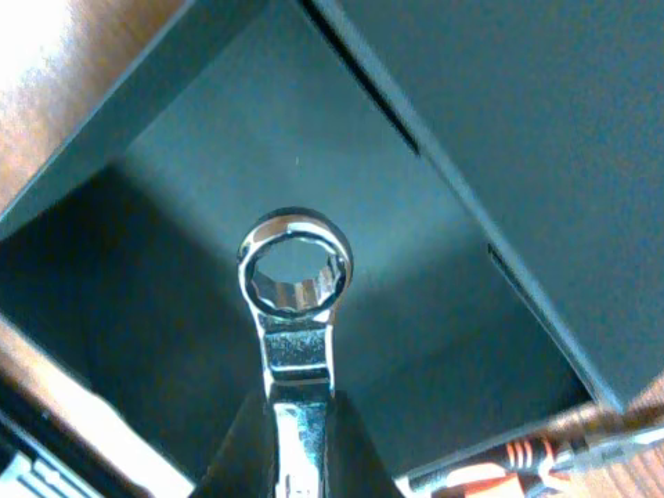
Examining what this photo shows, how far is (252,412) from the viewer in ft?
0.257

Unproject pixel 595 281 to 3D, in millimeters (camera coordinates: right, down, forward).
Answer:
(88, 11, 157)

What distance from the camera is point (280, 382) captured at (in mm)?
82

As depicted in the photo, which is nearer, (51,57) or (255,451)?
(255,451)

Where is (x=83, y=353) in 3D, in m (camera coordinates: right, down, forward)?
(-0.118, 0.050, 0.205)

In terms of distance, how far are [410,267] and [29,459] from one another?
1.052 feet

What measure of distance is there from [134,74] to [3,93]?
14.1 cm

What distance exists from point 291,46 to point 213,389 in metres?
0.195

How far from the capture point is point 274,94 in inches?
8.27

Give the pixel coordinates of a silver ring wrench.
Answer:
(298, 353)

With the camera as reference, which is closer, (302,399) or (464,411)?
(302,399)

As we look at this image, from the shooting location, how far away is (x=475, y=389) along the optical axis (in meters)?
0.229

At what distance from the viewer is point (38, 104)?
0.731 feet

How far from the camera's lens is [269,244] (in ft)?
0.251

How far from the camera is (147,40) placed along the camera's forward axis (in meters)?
0.205

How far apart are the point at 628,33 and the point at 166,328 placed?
0.833ft

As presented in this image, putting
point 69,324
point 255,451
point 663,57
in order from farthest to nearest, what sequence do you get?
point 69,324 → point 663,57 → point 255,451

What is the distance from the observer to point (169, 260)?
0.254m
